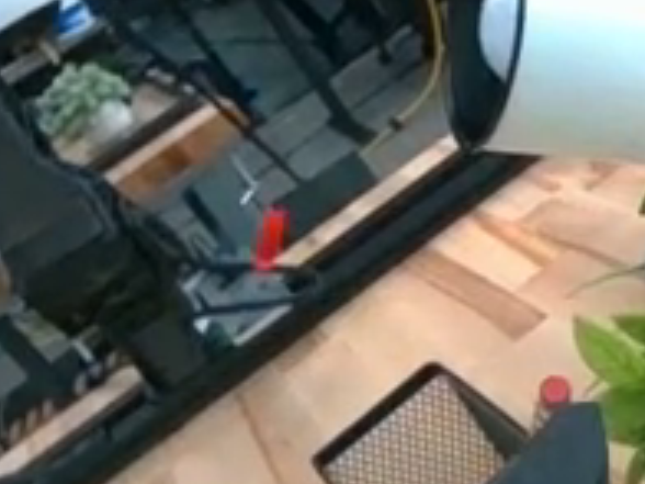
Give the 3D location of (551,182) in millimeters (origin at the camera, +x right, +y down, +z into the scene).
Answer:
(156, -41, 726)

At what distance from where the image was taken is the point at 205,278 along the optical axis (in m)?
0.786

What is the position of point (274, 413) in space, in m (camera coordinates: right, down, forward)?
(-0.026, 0.105, 0.679)

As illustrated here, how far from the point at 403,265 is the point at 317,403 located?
0.458ft

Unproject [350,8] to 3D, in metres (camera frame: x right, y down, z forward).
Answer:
(0.127, -0.933, 4.405)

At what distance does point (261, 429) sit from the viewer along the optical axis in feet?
2.200

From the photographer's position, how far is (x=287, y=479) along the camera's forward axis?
598 millimetres

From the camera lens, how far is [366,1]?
4397 millimetres

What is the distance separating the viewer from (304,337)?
0.750 metres

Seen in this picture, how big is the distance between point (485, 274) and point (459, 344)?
0.230 ft

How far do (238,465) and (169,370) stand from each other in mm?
128

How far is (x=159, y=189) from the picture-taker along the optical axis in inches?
70.28

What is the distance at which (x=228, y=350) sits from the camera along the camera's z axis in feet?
2.469

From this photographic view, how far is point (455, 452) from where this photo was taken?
0.365 metres

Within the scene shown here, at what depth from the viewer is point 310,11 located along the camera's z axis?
4.403 meters

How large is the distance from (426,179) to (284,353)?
176mm

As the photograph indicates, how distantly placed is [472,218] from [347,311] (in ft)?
0.351
